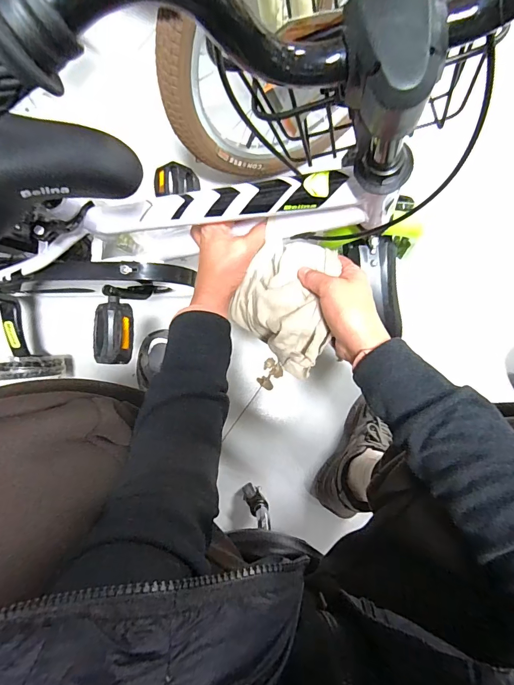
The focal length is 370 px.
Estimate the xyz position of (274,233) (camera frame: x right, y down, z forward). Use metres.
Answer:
(0.019, -0.119, 0.407)

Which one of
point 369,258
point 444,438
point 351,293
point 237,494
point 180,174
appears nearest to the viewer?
point 444,438

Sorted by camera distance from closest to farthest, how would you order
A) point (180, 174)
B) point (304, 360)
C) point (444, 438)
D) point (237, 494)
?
point (444, 438) < point (304, 360) < point (180, 174) < point (237, 494)

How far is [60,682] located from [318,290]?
1.054 ft

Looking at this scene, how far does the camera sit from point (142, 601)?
6.29 inches

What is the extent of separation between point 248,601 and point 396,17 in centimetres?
29.5

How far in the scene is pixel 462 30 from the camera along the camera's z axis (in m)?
0.193

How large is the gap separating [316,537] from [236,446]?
0.222 meters

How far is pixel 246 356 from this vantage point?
0.720 m

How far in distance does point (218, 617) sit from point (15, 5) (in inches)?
9.95

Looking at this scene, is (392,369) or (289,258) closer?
(392,369)

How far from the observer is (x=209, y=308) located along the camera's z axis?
1.262 feet

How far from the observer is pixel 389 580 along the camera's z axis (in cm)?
37.2

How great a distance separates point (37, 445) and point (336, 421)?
56.7 cm

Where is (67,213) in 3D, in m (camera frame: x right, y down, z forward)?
(-0.186, -0.127, 0.365)

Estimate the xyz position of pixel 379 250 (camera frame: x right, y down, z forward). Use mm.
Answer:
(146, -109, 443)

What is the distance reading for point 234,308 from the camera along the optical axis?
1.464 ft

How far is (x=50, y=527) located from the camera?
25.0 centimetres

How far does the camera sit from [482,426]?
0.288 meters

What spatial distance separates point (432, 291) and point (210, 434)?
0.859 m

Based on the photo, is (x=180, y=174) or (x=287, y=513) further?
(x=287, y=513)

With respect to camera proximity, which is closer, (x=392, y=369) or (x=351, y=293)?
(x=392, y=369)

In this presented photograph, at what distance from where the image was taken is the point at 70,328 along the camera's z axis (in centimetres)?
70.5
